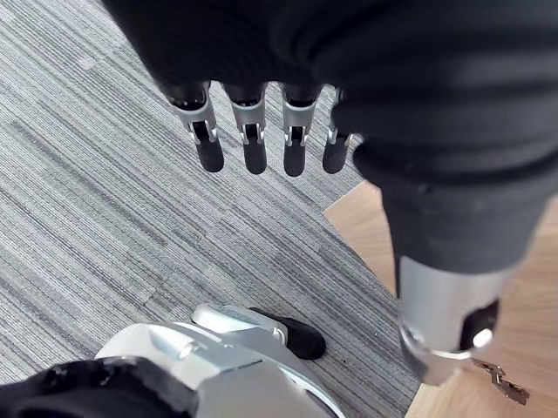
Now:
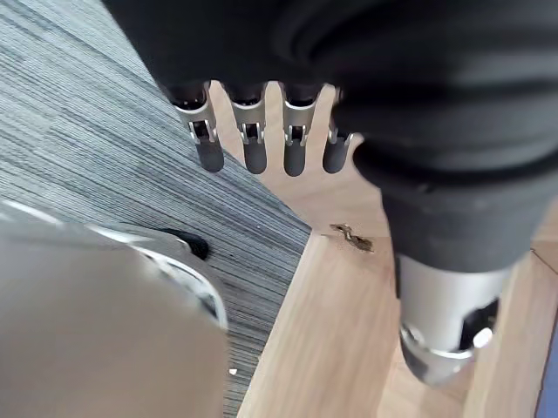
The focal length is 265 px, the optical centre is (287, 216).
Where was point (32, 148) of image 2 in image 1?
[205, 233]
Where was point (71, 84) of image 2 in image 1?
[241, 186]
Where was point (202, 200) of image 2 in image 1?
[324, 296]
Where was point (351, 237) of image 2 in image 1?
[502, 381]
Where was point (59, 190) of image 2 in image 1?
[215, 269]
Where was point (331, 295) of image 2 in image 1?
out of view
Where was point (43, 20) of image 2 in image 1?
[233, 139]
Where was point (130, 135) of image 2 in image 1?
[275, 229]
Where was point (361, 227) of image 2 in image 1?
[519, 375]
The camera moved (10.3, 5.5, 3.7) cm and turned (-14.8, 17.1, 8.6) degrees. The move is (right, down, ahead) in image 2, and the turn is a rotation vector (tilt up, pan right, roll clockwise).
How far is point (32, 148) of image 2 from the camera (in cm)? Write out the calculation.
In image 1: (205, 233)
Lens distortion: small
With the camera's turn undone = (205, 233) rotated by (14.8, -17.1, -8.6) degrees = (103, 182)
Parallax in x = 103 - 32 = 71 px
Pixels from centre = 103 - 287 = -184 px
Depth = (focal length * move right - pixels from centre * move ahead) / parallax = (265 * 10.3 - (-184) * 3.7) / 71 = (2729.5 - (-680.8)) / 71 = 3410.3 / 71 = 48.0 cm
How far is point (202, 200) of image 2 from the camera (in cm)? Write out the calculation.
In image 1: (324, 296)
Lens distortion: small
With the camera's turn undone = (324, 296) rotated by (14.8, -17.1, -8.6) degrees = (250, 225)
Parallax in x = 250 - 202 = 48 px
Pixels from centre = 250 - 287 = -37 px
Depth = (focal length * move right - pixels from centre * move ahead) / parallax = (265 * 10.3 - (-37) * 3.7) / 48 = (2729.5 - (-136.9)) / 48 = 2866.4 / 48 = 59.7 cm
